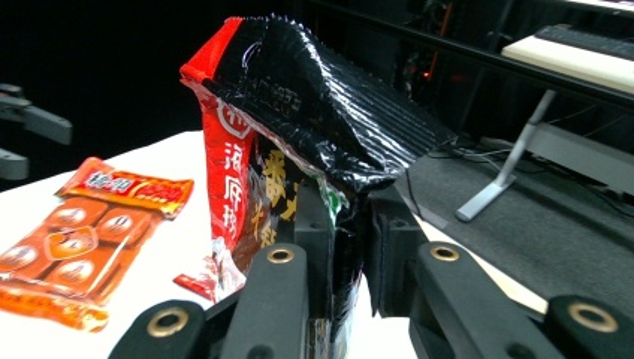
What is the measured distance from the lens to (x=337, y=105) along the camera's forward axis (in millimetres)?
84

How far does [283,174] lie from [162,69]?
133.0cm

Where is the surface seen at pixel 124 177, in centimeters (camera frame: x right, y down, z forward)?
(-31.7, -0.4, 53.5)

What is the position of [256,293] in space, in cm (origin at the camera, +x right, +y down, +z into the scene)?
(-1.1, 2.1, 5.9)

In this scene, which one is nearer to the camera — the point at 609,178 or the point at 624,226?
the point at 609,178

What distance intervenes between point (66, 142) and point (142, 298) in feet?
0.63

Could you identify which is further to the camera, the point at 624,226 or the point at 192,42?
the point at 624,226

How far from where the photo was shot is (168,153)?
60.7 centimetres

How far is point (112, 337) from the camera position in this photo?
347 mm

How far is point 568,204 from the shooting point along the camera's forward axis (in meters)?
1.67

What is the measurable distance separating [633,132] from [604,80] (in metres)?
0.94

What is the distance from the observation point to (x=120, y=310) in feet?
1.21

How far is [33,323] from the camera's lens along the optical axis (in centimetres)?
35.0

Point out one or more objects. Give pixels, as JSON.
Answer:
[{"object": "crumpled bag", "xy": [299, 135]}]

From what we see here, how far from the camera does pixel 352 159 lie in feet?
0.27

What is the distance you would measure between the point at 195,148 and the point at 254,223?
50.5cm

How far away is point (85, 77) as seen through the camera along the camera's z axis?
3.465 feet

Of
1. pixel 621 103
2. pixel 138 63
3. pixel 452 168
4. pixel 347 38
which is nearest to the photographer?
pixel 621 103
